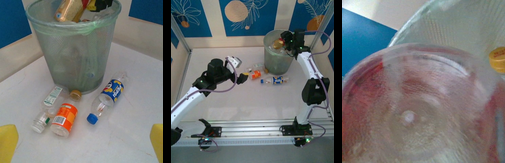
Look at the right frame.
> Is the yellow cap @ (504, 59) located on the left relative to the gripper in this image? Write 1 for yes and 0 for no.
0
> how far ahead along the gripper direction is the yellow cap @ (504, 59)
76 mm forward.
